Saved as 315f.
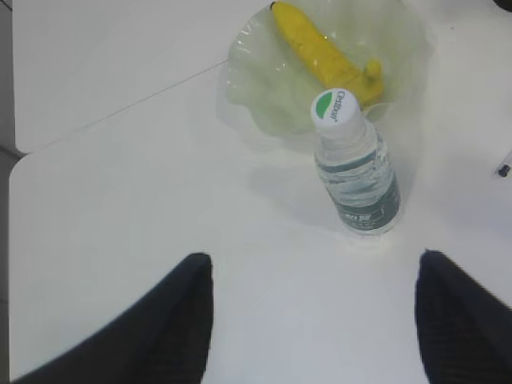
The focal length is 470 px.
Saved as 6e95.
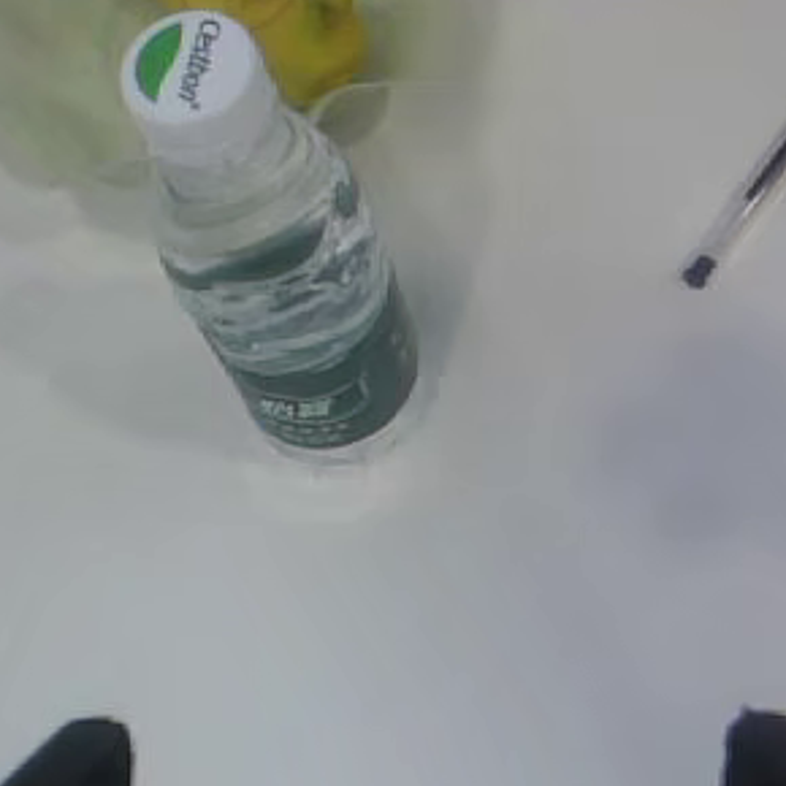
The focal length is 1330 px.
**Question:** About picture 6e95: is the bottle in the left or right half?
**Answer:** left

